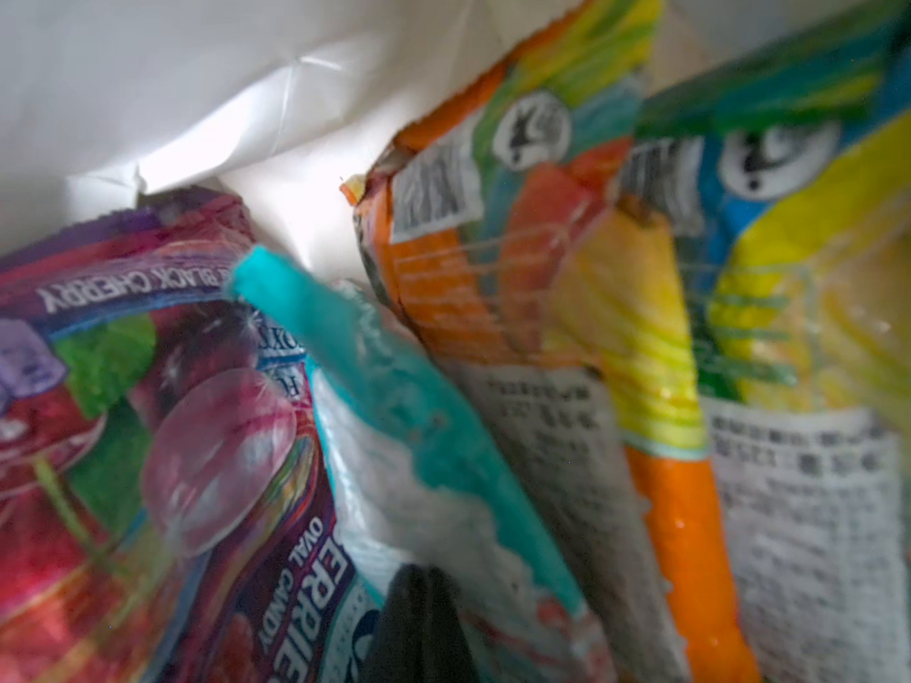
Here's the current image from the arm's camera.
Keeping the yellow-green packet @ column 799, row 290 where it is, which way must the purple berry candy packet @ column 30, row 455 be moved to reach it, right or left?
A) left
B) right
B) right
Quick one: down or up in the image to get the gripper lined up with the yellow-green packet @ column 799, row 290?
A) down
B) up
B) up
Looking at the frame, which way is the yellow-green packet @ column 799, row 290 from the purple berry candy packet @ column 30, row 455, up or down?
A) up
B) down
A) up
